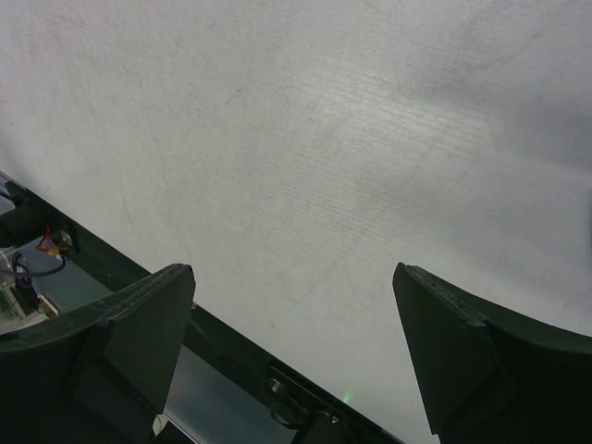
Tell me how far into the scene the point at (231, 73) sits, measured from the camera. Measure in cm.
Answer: 26.3
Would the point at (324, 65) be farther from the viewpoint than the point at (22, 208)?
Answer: nope
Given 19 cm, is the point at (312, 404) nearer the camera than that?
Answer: nope
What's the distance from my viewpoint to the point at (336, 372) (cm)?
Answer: 37.8
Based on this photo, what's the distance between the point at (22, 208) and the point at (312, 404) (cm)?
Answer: 58.7
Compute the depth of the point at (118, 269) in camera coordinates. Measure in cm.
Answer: 57.8
